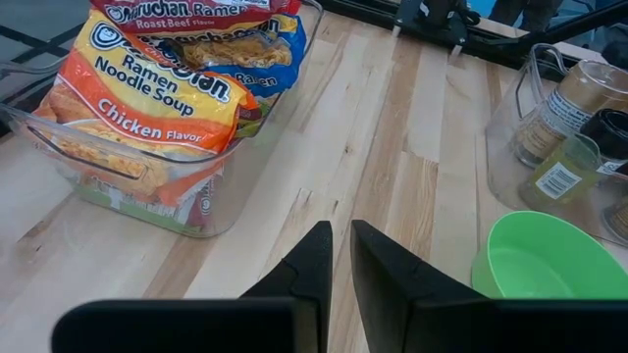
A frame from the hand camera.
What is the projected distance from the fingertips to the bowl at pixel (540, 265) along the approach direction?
15.4 cm
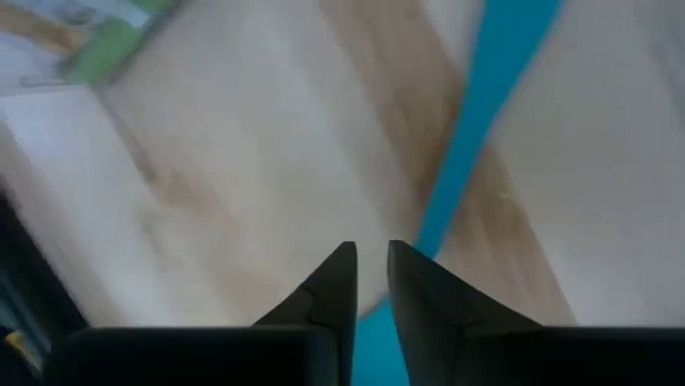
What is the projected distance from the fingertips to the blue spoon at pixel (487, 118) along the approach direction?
0.9 cm
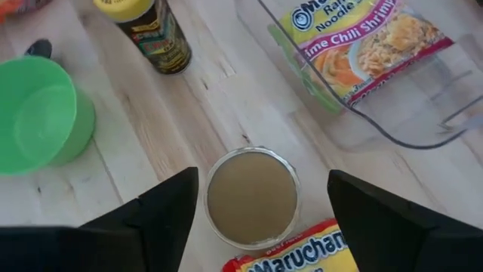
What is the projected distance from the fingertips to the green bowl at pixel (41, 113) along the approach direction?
17.7 cm
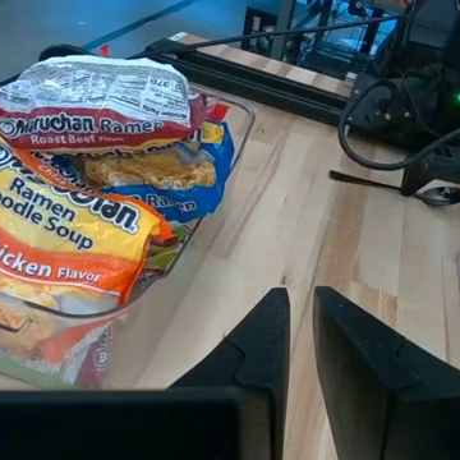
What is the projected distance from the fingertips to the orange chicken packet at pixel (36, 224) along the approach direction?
11.8 cm
